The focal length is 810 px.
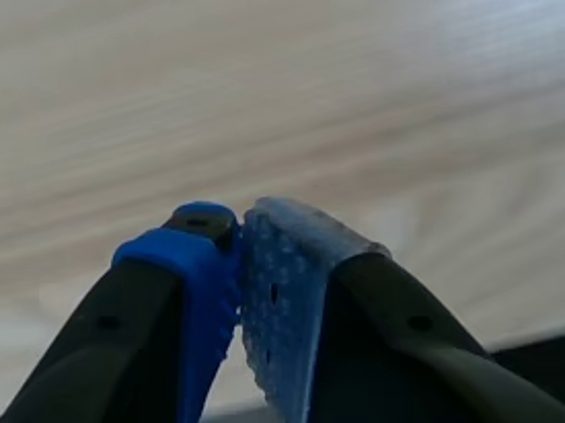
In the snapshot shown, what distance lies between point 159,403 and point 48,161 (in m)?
0.10

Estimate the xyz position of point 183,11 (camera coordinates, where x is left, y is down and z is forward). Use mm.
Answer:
(23, -47, 189)

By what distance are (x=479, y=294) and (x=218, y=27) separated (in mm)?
83

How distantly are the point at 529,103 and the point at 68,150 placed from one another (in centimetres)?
10.3

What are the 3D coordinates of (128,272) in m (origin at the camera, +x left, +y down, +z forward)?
(0.019, 0.008, 0.099)

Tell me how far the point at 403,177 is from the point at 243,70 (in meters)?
0.04

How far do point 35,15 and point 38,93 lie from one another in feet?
0.07

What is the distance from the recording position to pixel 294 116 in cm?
18.3

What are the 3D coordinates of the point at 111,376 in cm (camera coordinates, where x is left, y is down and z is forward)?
(1.7, 1.6, 7.7)

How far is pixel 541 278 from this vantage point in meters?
0.17

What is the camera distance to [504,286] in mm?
174

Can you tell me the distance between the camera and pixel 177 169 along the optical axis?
183mm

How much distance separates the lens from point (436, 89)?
0.597 ft

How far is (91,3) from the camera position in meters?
0.19

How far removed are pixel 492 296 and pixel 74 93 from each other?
10.4 cm

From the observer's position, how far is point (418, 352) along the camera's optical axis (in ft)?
0.28

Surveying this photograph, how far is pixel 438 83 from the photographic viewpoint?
0.18 m

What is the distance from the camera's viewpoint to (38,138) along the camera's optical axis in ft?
0.61
